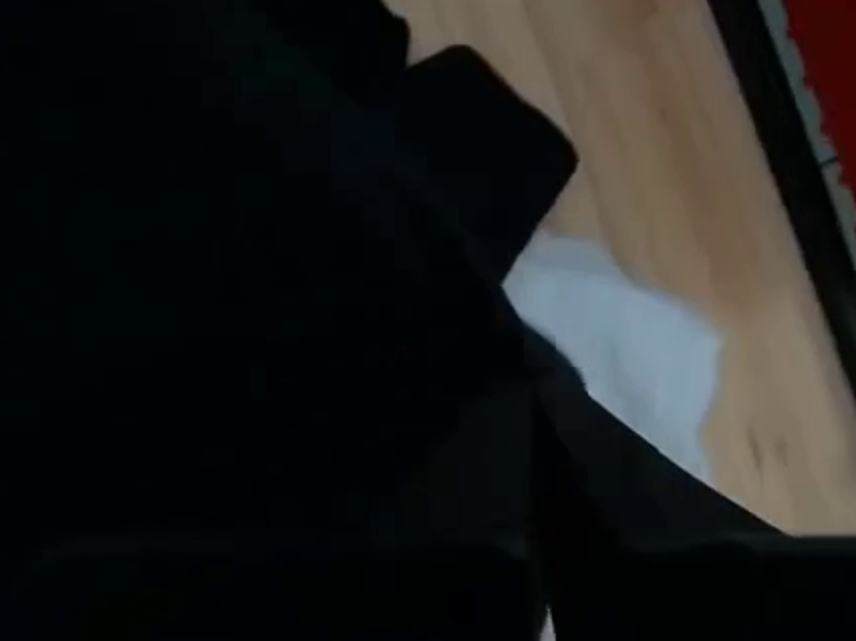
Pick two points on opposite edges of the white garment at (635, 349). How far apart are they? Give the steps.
True size ≈ 14.8 cm
Endpoints: (519, 258), (707, 406)
Apparent size = √((707 − 519)² + (406 − 258)²) = 239 px
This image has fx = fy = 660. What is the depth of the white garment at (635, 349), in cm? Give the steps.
Depth = focal length × true size ÷ apparent size = 660 × 14.8 ÷ 239 = 40.9 cm
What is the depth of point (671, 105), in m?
0.42
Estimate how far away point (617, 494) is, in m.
0.06
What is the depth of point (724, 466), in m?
0.40
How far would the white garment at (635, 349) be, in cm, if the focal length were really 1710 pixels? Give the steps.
Depth = focal length × true size ÷ apparent size = 1710 × 14.8 ÷ 239 = 105.9 cm
